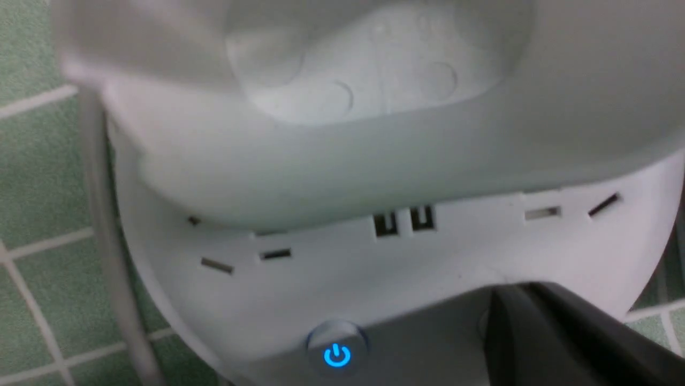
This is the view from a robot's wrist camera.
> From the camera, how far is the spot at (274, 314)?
About 118 millimetres
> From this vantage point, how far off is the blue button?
About 120 millimetres
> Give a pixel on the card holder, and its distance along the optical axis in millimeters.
No card holder in view
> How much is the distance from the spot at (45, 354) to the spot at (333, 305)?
About 104 millimetres
